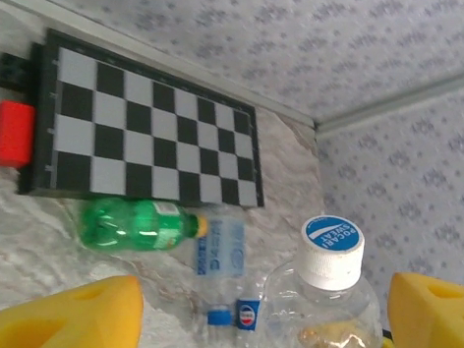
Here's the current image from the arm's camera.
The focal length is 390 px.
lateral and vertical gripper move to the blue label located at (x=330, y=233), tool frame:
1.2 inches right / 1.4 inches down.
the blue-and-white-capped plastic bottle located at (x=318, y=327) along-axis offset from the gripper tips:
2.1 inches.
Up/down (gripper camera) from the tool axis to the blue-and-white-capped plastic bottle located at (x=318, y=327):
Down.
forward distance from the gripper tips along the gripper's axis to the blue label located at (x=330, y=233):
2.8 inches.
